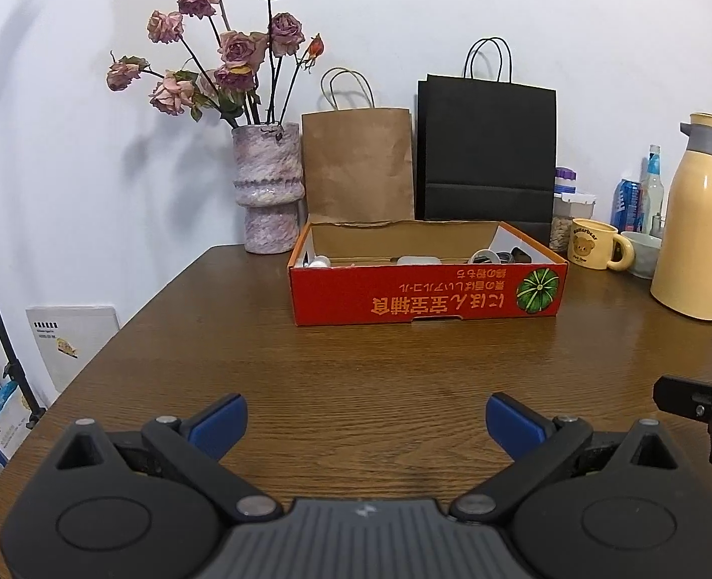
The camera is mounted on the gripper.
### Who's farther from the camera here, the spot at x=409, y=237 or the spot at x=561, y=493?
The spot at x=409, y=237.

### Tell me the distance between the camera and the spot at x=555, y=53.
About 611 millimetres.

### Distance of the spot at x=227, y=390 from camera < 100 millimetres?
No.

